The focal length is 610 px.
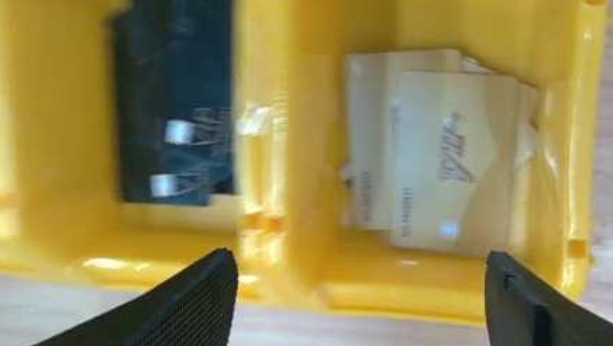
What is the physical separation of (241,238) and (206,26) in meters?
0.113

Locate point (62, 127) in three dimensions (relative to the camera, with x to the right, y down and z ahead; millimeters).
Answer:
(-110, -21, 294)

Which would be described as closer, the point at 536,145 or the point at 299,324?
the point at 536,145

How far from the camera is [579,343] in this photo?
8.3 centimetres

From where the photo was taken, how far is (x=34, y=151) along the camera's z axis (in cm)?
28.0

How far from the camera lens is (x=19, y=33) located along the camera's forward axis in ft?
0.877

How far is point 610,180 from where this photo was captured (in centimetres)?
26.7

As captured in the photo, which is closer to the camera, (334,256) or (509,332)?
(509,332)

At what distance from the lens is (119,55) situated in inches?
12.34

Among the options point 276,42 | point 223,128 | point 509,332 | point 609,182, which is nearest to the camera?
point 509,332

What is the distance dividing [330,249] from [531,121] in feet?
0.368

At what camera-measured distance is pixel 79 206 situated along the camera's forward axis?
1.008 feet

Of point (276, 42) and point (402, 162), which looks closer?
point (276, 42)

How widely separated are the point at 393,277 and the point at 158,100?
5.66 inches

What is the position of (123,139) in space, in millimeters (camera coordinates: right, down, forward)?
(-91, -16, 320)

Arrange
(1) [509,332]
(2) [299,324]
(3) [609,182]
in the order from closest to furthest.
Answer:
(1) [509,332] → (3) [609,182] → (2) [299,324]

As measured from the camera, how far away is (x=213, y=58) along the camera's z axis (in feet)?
0.981

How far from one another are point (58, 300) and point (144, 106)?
13.9 cm

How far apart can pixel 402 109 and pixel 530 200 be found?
7.4 cm

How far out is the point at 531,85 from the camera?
0.269 meters

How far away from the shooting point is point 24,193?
0.909 ft

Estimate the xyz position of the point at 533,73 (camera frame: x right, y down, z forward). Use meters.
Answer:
(0.104, -0.045, 0.267)
